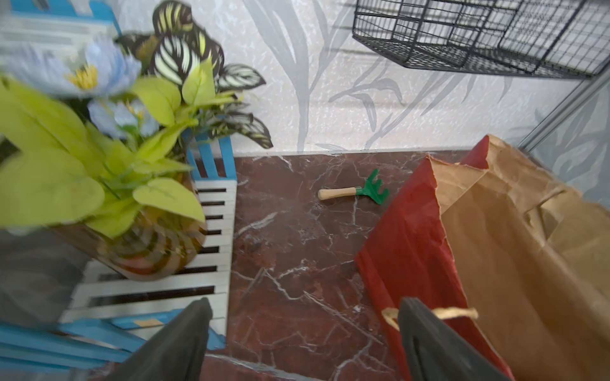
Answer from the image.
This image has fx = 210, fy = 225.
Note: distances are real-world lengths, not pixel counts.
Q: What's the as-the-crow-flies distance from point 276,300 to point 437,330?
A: 31.4 centimetres
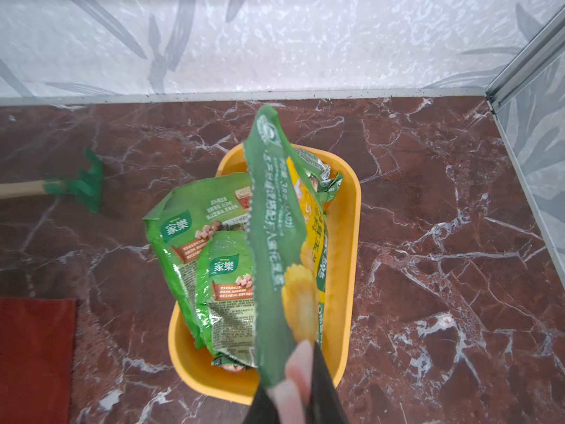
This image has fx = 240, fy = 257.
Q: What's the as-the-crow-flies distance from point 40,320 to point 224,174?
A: 22.1 centimetres
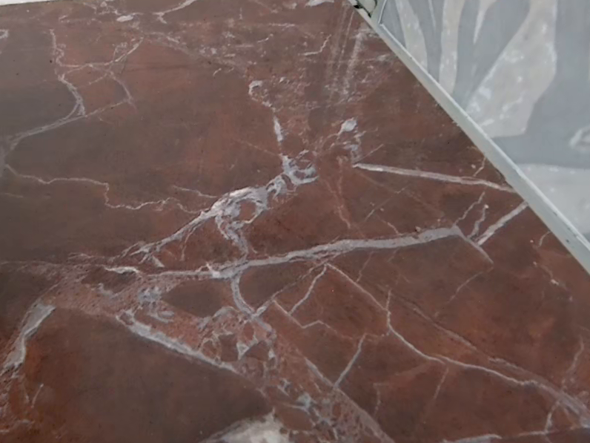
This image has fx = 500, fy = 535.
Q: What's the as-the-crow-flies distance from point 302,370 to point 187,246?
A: 7.4 centimetres
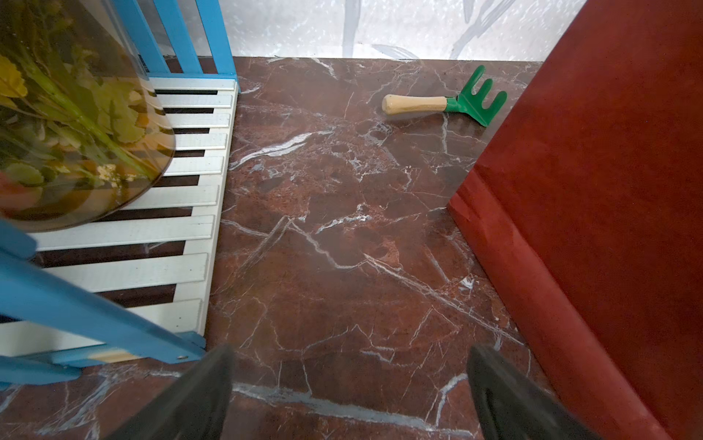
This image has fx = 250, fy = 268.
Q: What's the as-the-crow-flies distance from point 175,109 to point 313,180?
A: 16.7 centimetres
